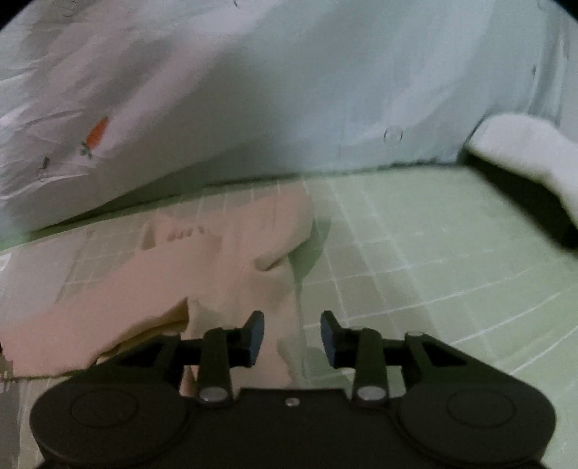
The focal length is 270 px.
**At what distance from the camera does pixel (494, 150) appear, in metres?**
0.343

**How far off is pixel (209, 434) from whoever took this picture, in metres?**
0.042

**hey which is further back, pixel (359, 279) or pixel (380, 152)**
pixel (380, 152)

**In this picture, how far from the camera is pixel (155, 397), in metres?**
0.049

